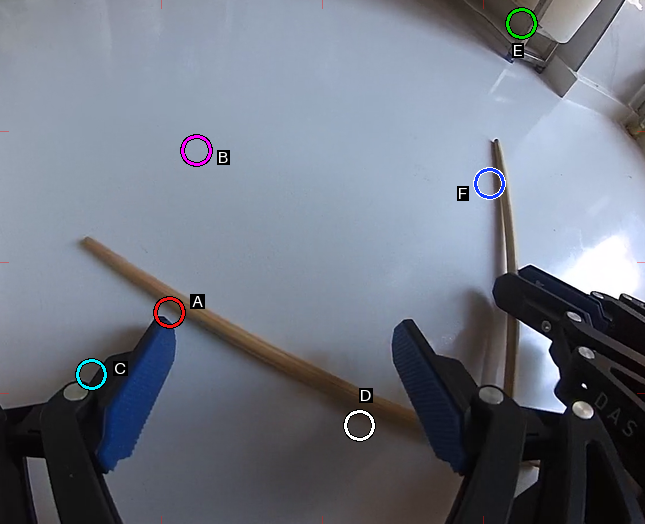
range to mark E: 337 mm
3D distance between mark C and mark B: 113 mm
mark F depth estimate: 208 mm
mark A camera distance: 122 mm
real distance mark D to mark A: 84 mm
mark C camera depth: 103 mm
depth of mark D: 124 mm
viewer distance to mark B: 156 mm
